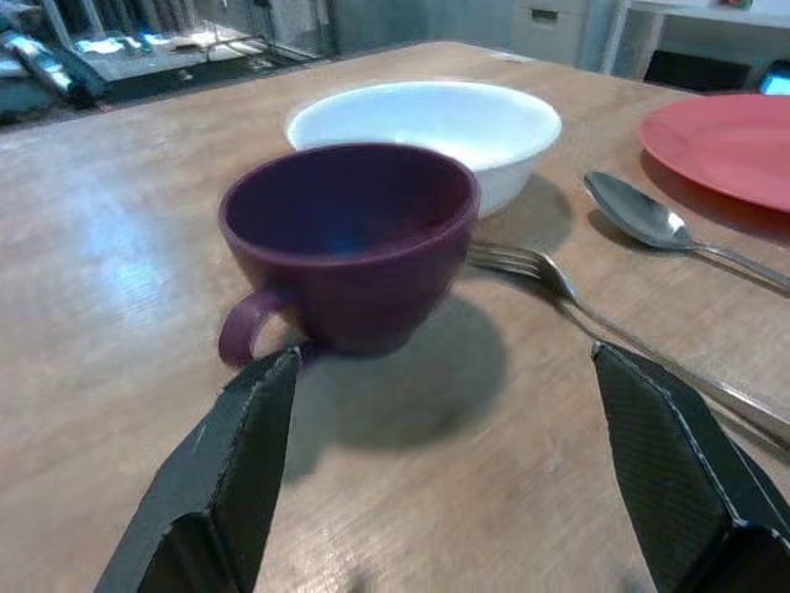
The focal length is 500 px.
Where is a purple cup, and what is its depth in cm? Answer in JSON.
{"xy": [374, 278], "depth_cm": 15.9}
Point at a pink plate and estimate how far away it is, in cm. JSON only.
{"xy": [725, 141], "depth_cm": 36.3}
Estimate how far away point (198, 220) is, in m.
0.31
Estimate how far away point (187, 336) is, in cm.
22.6
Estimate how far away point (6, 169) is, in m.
0.38
